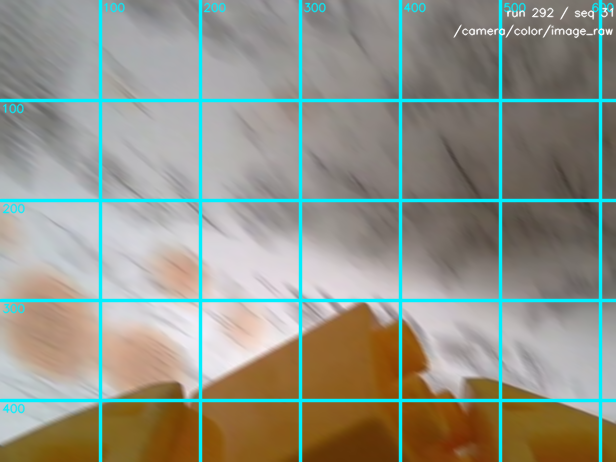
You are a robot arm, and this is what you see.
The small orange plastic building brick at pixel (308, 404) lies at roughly 2.8 inches from the camera.
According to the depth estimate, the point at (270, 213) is 6.7 inches from the camera.
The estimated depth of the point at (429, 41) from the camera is 6.0 inches.
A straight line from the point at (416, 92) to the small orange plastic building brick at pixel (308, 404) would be 4.4 inches long.
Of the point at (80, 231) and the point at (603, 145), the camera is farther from the point at (80, 231).
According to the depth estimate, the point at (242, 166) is 6.7 inches from the camera.
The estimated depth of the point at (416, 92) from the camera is 6.1 inches.
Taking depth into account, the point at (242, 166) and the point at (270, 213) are 0.7 inches apart.
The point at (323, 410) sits 2.7 inches from the camera.
